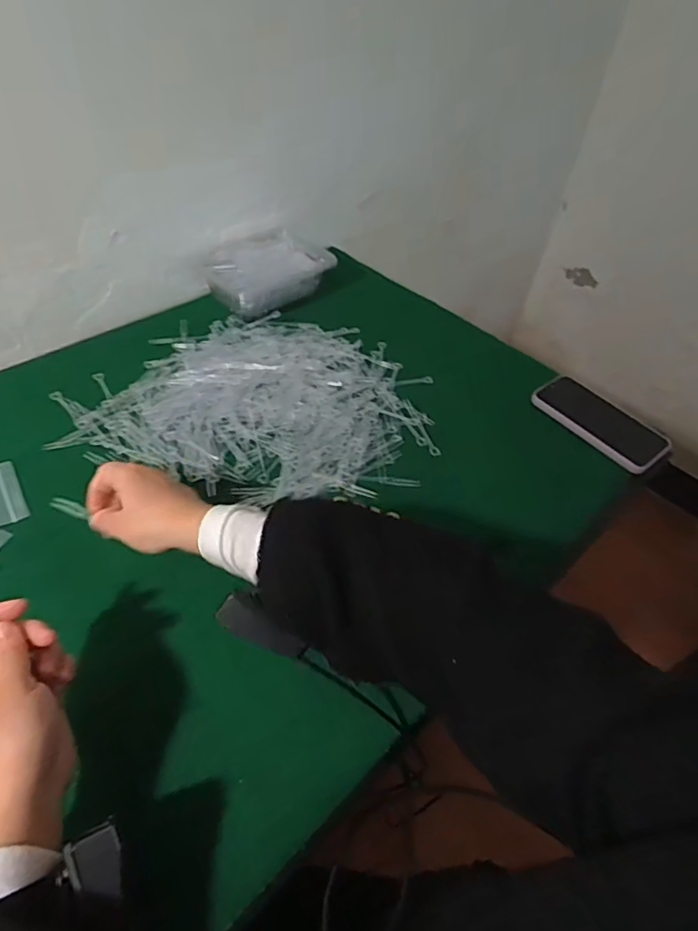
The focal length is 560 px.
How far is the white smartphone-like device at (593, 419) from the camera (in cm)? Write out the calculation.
Opposite edges: (539, 387), (659, 461)
Actual size ≈ 17.3 cm
Size in the image = √((659 − 539)² + (461 − 387)²) = 141 px
Distance = focal length × actual size ÷ size in the image = 560 × 17.3 ÷ 141 = 68.7 cm
